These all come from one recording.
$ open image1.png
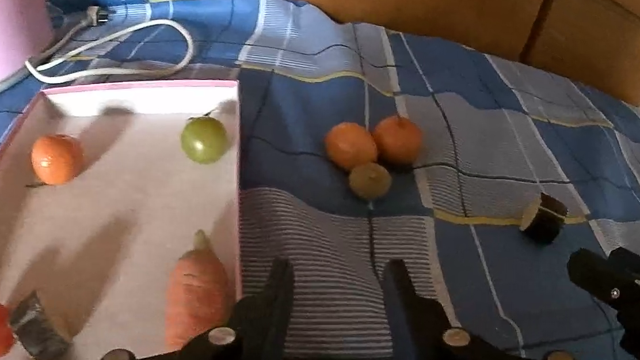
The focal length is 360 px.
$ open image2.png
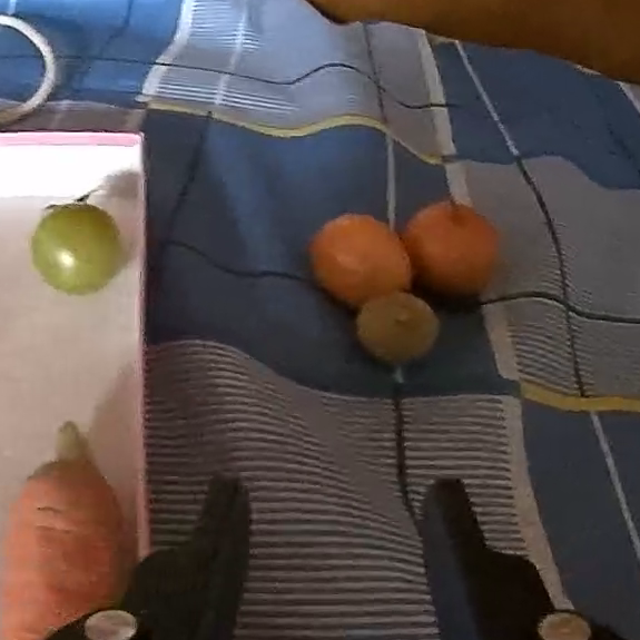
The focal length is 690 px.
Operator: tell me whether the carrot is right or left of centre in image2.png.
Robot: left
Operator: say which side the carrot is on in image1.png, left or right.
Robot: left
